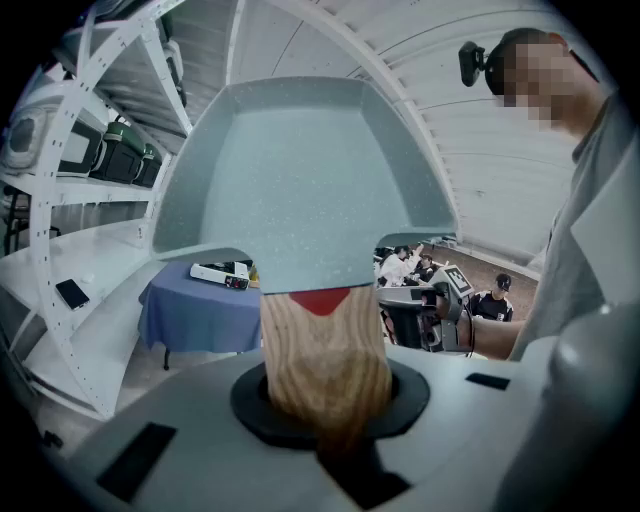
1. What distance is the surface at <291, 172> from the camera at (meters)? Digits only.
0.11
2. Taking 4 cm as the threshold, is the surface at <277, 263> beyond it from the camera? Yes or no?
yes
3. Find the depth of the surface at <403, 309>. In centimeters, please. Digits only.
21
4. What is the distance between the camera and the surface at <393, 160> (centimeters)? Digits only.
11
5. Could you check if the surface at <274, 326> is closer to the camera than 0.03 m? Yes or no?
no
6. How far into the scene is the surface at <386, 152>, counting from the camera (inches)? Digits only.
5
